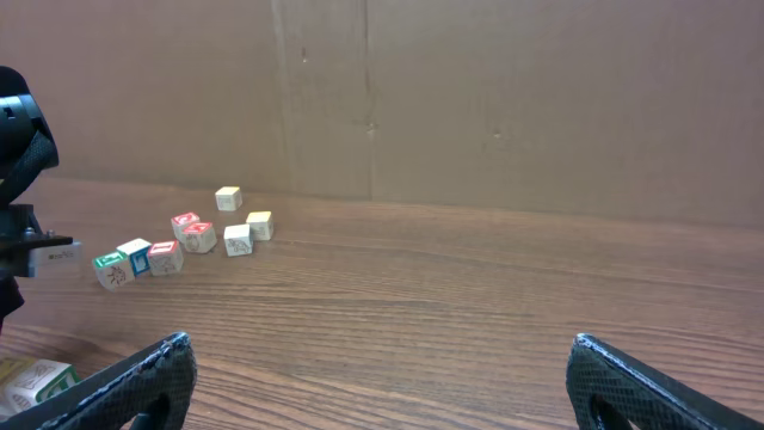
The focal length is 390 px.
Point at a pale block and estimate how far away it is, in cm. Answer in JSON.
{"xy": [165, 255], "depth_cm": 45.4}
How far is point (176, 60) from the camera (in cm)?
64.6
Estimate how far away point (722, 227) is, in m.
0.535
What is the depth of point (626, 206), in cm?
56.1
